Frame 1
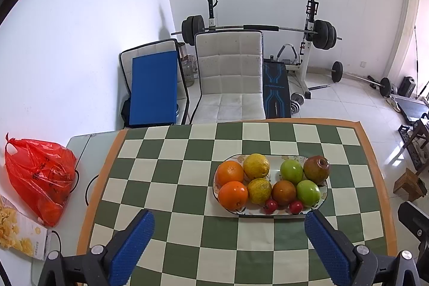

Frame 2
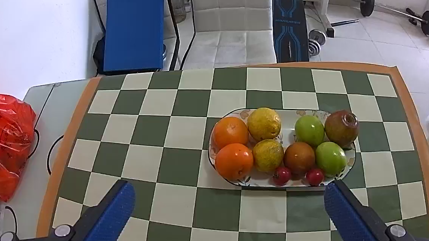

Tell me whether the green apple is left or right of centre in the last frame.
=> Right.
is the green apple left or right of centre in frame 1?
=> Right.
